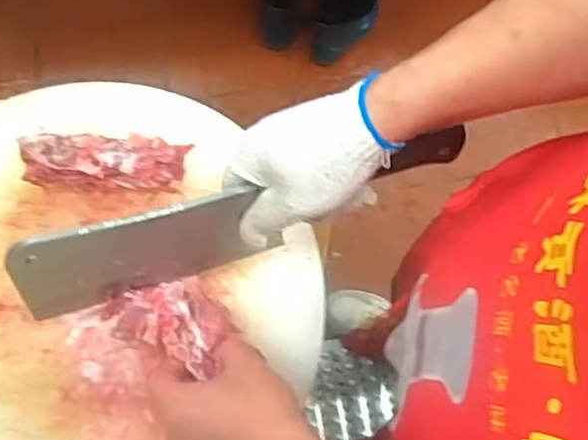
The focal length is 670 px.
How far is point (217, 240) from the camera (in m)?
0.490
